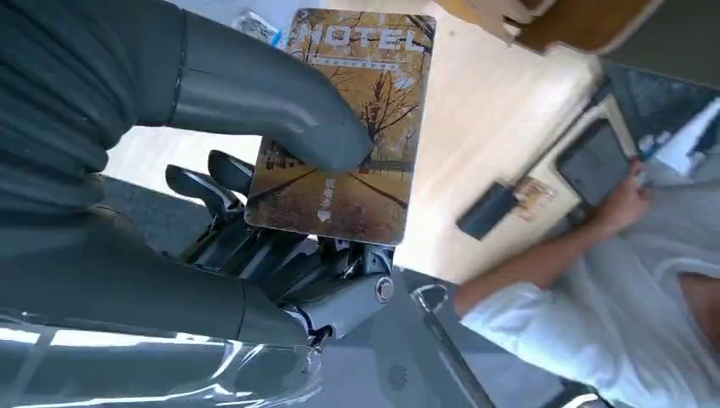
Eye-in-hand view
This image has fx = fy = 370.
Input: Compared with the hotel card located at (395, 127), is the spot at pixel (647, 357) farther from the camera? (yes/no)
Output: yes
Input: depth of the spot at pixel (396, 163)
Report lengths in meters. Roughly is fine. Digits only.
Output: 0.12
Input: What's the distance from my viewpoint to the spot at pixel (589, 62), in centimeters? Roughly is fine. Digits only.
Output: 35
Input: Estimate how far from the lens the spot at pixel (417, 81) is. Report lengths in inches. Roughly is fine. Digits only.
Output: 5
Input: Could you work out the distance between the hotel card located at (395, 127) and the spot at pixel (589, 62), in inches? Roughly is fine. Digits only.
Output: 13
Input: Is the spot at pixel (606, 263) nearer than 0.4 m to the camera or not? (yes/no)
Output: no
